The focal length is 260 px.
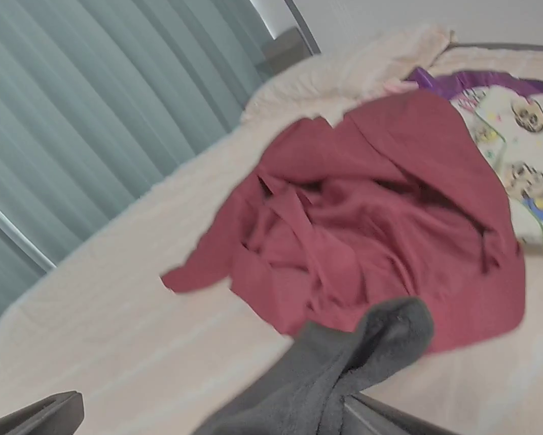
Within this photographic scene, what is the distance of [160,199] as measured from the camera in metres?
0.798

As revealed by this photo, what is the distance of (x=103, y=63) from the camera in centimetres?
102.9

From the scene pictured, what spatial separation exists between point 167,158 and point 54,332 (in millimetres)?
1075

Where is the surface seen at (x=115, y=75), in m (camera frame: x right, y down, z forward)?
(-0.707, -0.733, 1.073)

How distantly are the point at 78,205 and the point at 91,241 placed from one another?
16.74 inches

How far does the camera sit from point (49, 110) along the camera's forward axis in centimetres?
95.8

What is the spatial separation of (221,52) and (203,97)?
278 millimetres

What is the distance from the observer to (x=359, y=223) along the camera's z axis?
9.12 inches

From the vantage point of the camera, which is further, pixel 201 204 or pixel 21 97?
pixel 21 97

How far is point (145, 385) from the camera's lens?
224 millimetres

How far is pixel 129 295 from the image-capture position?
1.318 feet

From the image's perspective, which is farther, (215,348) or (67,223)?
(67,223)

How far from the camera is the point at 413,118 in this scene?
0.228 m

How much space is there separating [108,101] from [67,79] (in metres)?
0.241

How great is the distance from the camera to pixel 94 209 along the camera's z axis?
3.923ft

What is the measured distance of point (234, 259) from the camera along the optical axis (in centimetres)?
27.6

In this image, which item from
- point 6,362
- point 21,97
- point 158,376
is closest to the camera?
point 158,376

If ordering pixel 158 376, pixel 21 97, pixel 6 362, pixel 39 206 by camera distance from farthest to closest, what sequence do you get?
1. pixel 39 206
2. pixel 21 97
3. pixel 6 362
4. pixel 158 376

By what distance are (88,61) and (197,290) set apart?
132.9cm

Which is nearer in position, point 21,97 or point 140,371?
point 140,371

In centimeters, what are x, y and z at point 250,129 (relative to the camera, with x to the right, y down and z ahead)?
(-6.4, -30.9, 92.7)

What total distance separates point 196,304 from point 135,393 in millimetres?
133

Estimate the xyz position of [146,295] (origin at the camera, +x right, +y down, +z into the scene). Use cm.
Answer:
(-20.0, 12.4, 37.7)
